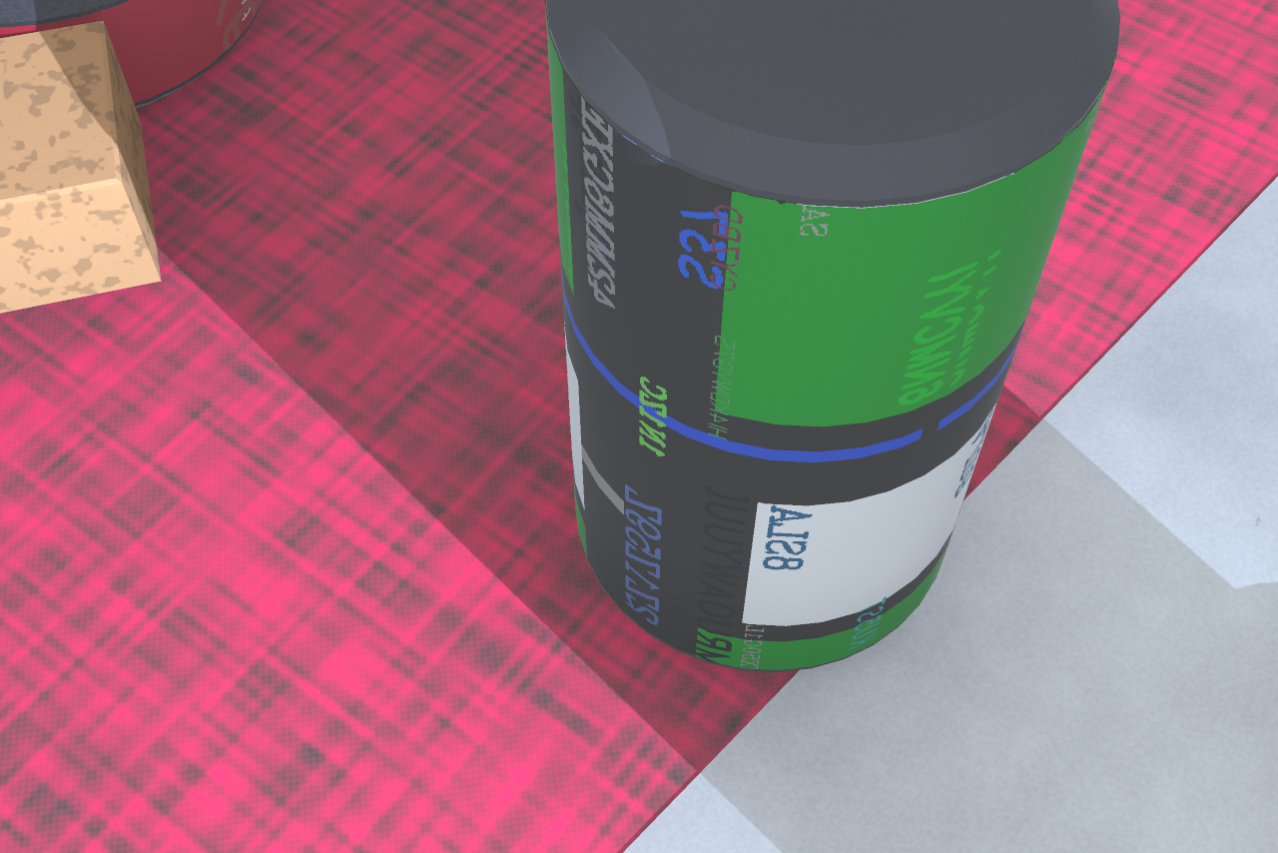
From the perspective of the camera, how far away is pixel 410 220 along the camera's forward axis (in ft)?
1.030

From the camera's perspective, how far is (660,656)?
259 millimetres

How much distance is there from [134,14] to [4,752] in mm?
149

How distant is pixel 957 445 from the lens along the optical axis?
211mm

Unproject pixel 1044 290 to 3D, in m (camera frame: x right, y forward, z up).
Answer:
(0.081, 0.304, 0.027)

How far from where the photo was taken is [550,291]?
0.304 m

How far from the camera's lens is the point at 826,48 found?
0.542ft

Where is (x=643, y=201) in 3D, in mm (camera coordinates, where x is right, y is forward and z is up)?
(1, 170, 25)

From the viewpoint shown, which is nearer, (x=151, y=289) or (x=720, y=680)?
(x=720, y=680)

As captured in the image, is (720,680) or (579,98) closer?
(579,98)

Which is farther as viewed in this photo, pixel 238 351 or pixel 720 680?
pixel 238 351

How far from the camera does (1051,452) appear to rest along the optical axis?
0.282 m

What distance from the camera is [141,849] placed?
0.788 ft

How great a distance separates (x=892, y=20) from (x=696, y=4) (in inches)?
0.85

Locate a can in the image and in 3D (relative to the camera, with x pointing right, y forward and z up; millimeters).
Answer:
[800,292], at (18, 171, 15)

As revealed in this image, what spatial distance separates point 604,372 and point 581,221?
26 mm

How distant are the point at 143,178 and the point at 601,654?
140 mm

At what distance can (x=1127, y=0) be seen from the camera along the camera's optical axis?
0.353m
